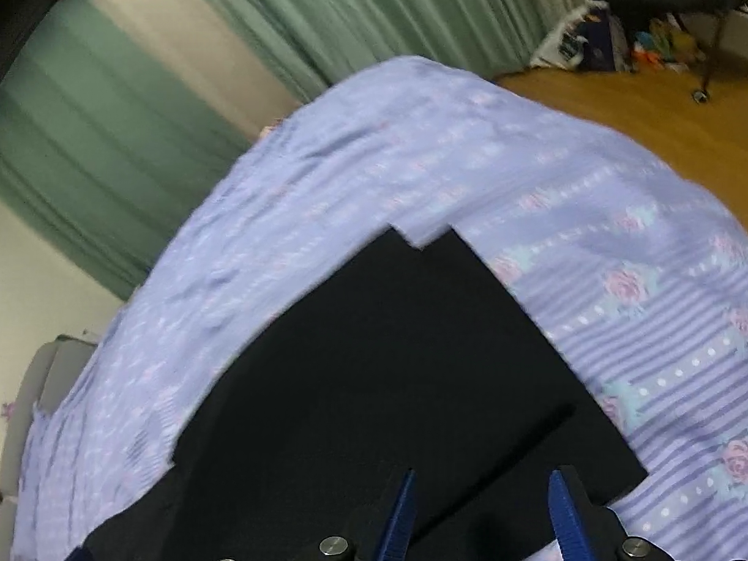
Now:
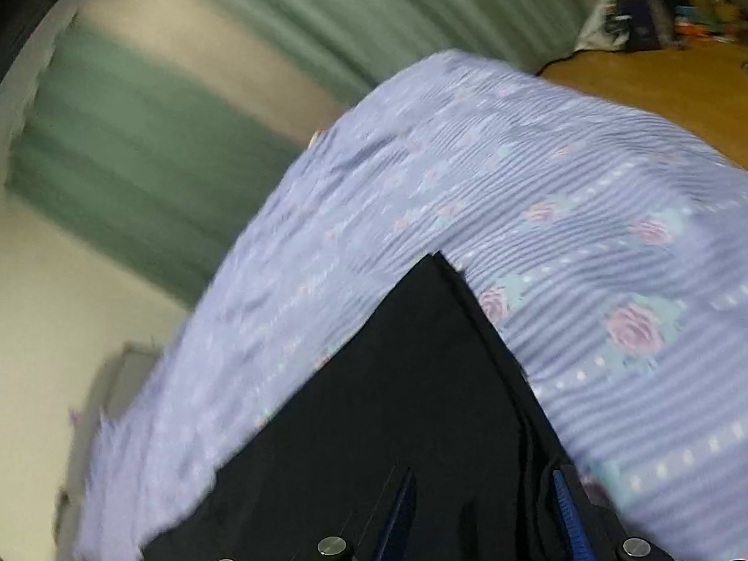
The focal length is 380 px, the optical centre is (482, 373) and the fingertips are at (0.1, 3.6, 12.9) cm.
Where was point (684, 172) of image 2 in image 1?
[650, 181]
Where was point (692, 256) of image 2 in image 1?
[661, 240]
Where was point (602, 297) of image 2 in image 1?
[599, 263]
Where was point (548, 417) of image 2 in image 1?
[560, 353]
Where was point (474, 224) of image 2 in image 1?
[471, 207]
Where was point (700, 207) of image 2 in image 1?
[664, 206]
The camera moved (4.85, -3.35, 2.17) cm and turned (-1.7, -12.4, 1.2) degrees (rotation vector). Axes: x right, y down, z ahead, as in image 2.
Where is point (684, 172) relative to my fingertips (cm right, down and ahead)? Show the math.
Match in image 1: (650, 181)
Lens distortion: noticeable, but triangulation still works here
Without the rotation = (650, 181) rotated by (1.7, 12.4, -1.2) degrees = (760, 135)
Disparity in x = 760 - 684 = 76 px
Pixels from centre = 760 - 482 = 278 px
Depth = (focal length * move right - pixels from centre * move ahead) / disparity = (380 * 4.85 - 278 * 2.17) / 76 = (1843 - 603.26) / 76 = 1239.74 / 76 = 16.3 cm
Right of the camera ≈ 11.0 cm
Down from the camera ≈ -10.9 cm
From the fingertips = (right, down, depth) - fingertips = (11.0, -10.9, 16.3) - (0.1, 3.6, 12.9) = (10.9, -14.5, 3.4) cm
Would the fingertips close on that exact spot? no
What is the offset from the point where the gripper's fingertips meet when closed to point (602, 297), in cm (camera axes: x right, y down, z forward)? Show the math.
Match in image 1: (599, 263)
Lens distortion: small
Without the rotation = (599, 263) rotated by (1.7, 12.4, -1.2) degrees = (696, 236)
Disparity in x = 696 - 602 = 94 px
Pixels from centre = 696 - 482 = 214 px
Depth = (focal length * move right - pixels from centre * move ahead) / disparity = (380 * 4.85 - 214 * 2.17) / 94 = (1843 - 464.38) / 94 = 1378.62 / 94 = 14.7 cm
Right of the camera ≈ 4.9 cm
Down from the camera ≈ -3.1 cm
From the fingertips = (right, down, depth) - fingertips = (4.9, -3.1, 14.7) - (0.1, 3.6, 12.9) = (4.8, -6.7, 1.8) cm
Would the fingertips close on that exact spot? no
